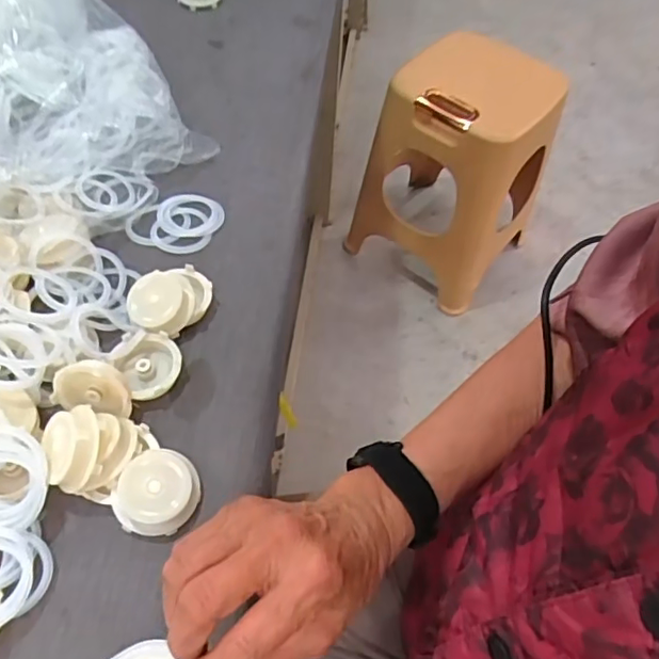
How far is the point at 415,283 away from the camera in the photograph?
58.18 inches

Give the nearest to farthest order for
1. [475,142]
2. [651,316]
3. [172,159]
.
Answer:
[651,316]
[172,159]
[475,142]

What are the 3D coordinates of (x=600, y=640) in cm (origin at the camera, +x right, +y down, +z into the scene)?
(10.0, 11.4, 21.8)

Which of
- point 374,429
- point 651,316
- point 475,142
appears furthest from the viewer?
point 374,429

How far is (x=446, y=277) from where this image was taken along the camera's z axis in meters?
1.365

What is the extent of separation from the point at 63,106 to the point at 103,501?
0.445 metres

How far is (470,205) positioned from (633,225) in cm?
84.1

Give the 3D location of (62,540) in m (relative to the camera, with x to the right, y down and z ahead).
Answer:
(-0.180, 0.142, 0.403)

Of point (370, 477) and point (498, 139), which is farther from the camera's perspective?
point (498, 139)

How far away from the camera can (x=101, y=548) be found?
400 millimetres

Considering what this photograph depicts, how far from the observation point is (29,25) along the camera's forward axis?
2.064 feet

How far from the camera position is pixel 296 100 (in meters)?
0.717

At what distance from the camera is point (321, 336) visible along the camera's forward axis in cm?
132.6

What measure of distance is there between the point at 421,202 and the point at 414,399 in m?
0.582

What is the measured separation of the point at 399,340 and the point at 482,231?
29.7 centimetres

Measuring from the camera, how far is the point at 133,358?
0.486m

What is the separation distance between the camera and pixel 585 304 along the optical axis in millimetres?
358

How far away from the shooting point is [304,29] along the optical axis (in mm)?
816

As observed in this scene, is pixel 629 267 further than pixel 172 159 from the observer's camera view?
No

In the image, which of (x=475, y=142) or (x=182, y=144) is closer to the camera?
(x=182, y=144)

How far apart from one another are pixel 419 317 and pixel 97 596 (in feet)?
3.567

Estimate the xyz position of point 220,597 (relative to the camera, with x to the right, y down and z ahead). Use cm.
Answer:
(-5.0, 12.2, 27.2)

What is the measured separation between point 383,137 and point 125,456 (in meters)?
0.946
